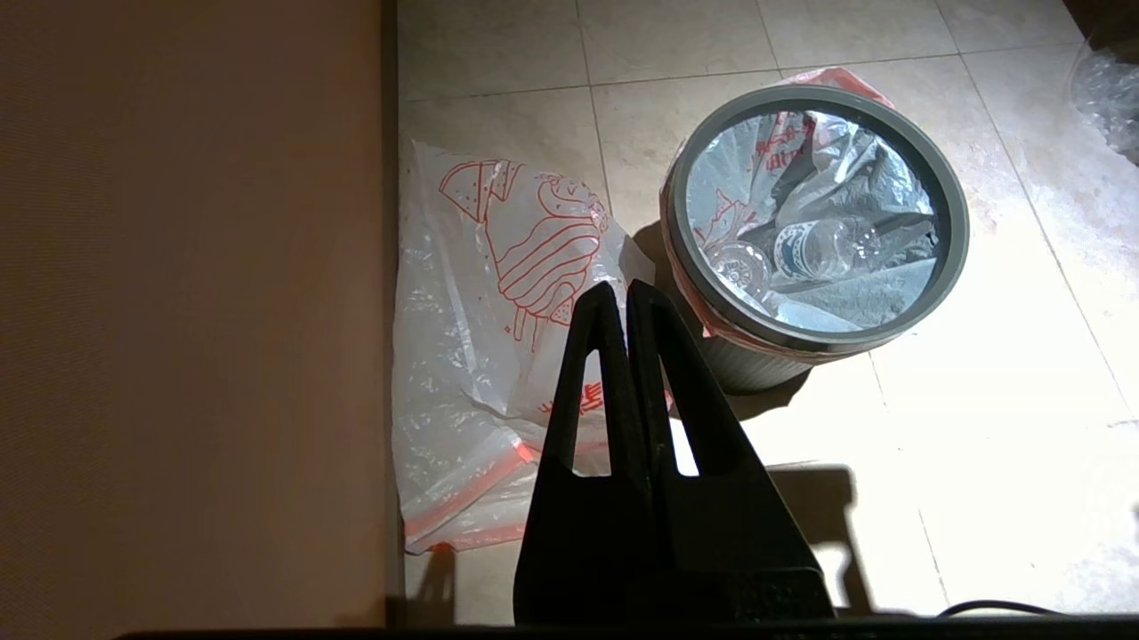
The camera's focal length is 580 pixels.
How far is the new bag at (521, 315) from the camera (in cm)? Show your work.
Real size ≈ 41.4 cm
Endpoints: (513, 539), (528, 165)
Size in pixels = √((528 − 513)² + (539 − 165)²) = 374 px
Depth = focal length × real size ÷ size in pixels = 580 × 41.4 ÷ 374 = 64.2 cm
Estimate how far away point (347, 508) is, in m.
0.447
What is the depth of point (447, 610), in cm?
63.0
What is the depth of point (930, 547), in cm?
68.2
